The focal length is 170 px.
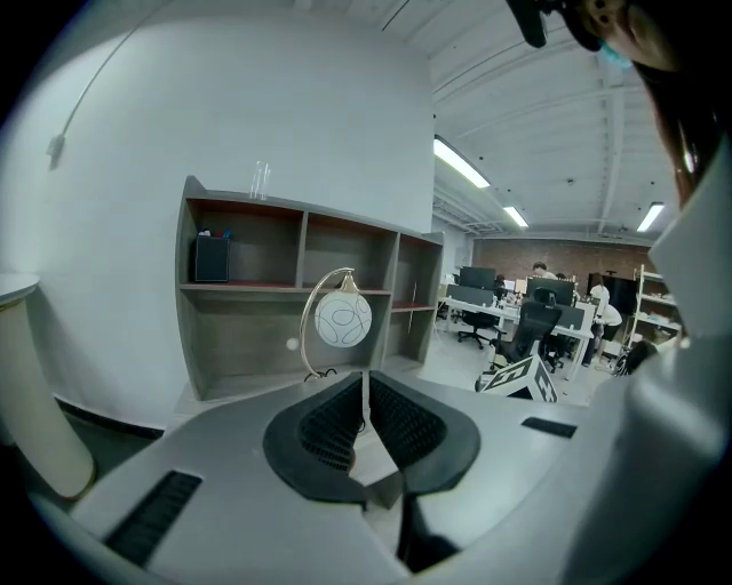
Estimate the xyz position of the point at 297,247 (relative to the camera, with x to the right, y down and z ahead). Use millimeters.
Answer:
(-184, -122, 445)

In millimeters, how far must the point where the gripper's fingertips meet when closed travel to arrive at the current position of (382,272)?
527

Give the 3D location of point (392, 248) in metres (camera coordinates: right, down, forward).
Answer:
(0.092, -0.148, 0.569)

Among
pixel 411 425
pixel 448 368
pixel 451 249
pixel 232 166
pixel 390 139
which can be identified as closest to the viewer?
pixel 411 425

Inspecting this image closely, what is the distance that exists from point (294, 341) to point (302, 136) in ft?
2.370

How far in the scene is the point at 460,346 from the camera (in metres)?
2.542

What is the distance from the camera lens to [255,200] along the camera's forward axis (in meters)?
0.336

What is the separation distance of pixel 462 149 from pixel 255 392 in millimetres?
2945

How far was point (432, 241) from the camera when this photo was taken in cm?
62.5

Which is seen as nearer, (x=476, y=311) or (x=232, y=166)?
(x=232, y=166)

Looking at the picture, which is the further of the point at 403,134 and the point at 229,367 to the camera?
the point at 403,134

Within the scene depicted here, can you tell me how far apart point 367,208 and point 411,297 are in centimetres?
44.2

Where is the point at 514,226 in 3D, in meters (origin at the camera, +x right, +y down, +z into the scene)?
(3.642, -1.608, 3.315)

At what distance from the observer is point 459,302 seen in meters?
2.551

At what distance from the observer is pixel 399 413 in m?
0.077

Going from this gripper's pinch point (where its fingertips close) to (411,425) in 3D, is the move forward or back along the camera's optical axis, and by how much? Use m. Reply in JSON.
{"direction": "back", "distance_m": 0.041}

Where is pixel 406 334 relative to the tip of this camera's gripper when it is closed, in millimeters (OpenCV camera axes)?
(196, 156, 719)

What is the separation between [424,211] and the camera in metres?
0.771

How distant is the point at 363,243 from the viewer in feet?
2.074

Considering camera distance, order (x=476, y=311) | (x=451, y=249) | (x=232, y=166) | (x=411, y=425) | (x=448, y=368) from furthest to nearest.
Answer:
(x=451, y=249) → (x=476, y=311) → (x=448, y=368) → (x=232, y=166) → (x=411, y=425)

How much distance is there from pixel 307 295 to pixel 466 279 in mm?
2728

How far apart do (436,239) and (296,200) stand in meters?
0.566

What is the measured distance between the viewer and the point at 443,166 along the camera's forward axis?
6.870 feet

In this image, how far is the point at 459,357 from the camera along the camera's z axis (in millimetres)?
2189

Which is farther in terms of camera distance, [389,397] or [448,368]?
[448,368]

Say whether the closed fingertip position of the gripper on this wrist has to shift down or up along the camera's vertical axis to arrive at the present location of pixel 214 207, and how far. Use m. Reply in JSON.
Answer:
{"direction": "up", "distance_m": 0.276}

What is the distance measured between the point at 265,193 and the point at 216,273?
285 mm
